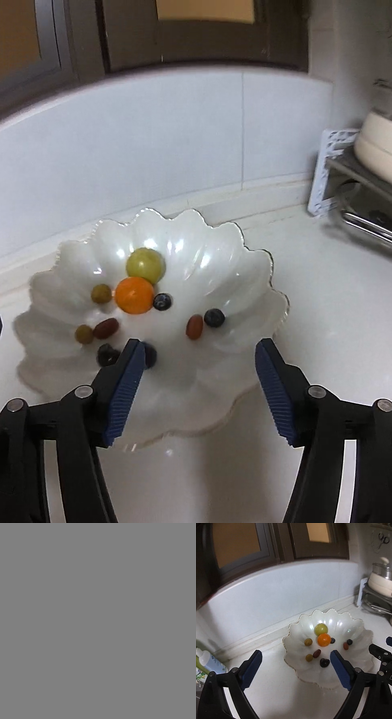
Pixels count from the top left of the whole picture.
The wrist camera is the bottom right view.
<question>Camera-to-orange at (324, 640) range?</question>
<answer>26.8 cm.</answer>
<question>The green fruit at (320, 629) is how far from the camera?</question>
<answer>29.6 cm.</answer>
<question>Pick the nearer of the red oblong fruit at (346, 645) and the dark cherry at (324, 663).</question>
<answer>The dark cherry.</answer>
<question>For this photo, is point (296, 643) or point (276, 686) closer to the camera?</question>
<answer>Point (276, 686).</answer>
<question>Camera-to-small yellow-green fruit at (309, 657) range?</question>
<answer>24.9 cm.</answer>
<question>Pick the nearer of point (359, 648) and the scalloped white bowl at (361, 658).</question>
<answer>The scalloped white bowl at (361, 658).</answer>
